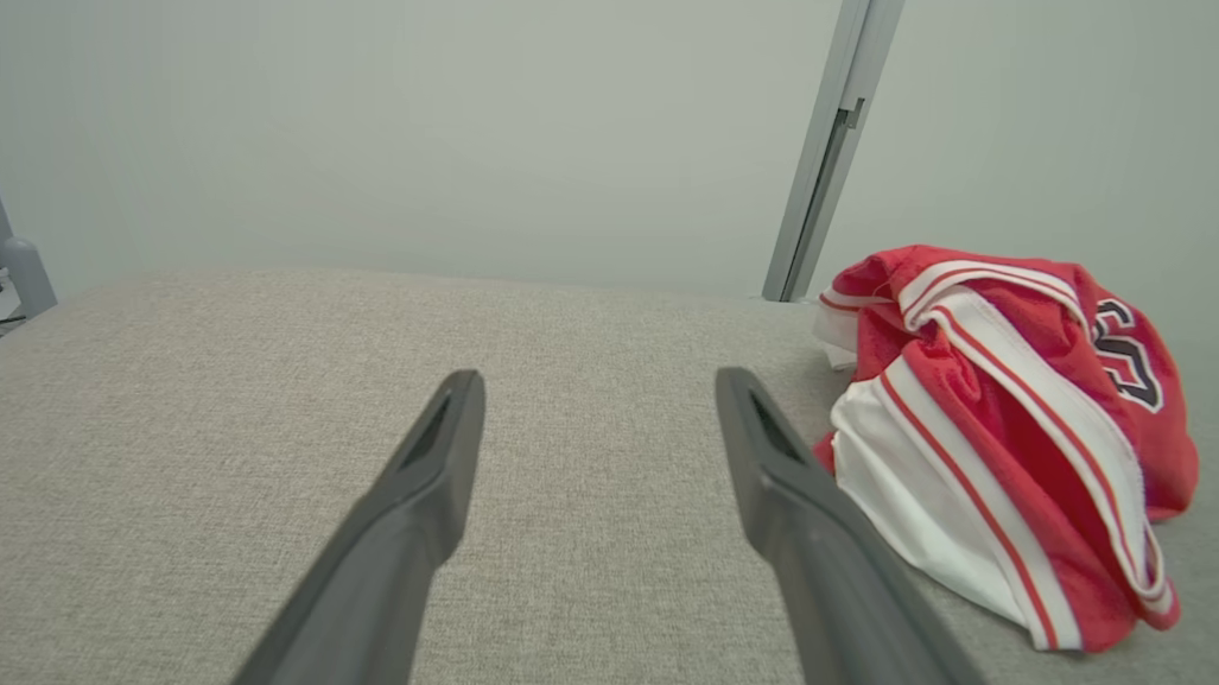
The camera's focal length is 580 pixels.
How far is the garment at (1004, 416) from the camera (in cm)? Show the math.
Physical size ≈ 14.7 cm
Opposite edges: (983, 607), (1023, 259)
Size in pixels = √((1023 - 983)² + (607 - 259)²) = 350 px
Depth = focal length × physical size / size in pixels = 580 × 14.7 / 350 = 24.4 cm
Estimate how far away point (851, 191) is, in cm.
73.4
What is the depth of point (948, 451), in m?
0.23
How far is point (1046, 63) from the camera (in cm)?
65.8
